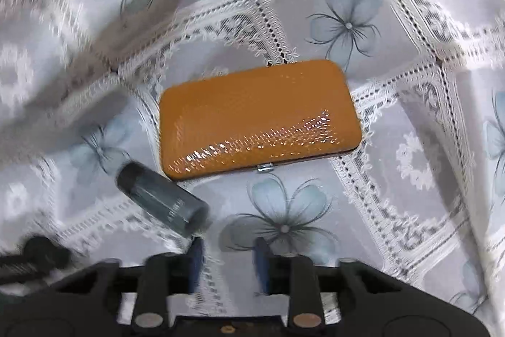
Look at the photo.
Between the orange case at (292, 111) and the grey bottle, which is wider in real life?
the orange case

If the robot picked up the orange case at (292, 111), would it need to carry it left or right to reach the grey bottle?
left

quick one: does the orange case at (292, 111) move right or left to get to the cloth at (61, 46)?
left

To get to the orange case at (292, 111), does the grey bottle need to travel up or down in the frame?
up

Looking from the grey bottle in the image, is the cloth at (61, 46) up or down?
up

